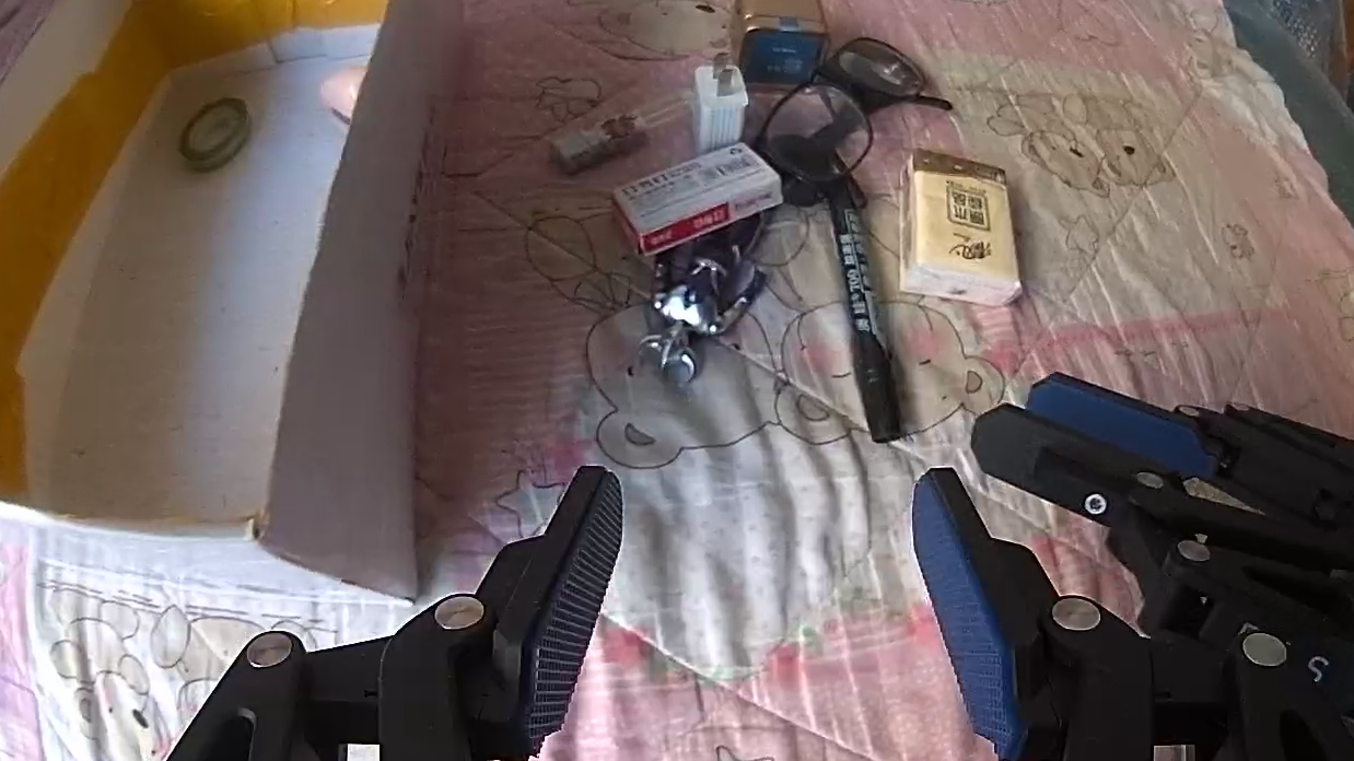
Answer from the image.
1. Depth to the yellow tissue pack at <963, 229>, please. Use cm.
The depth is 31.1 cm.
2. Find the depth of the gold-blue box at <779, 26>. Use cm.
That's 33.3 cm.
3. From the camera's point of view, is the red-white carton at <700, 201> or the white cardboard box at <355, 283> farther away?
It would be the red-white carton.
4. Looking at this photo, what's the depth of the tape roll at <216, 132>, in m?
0.279 m from the camera.
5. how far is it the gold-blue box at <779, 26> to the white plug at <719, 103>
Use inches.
Just about 2.7 in.
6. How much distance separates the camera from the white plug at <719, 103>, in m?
0.302 m, roughly.
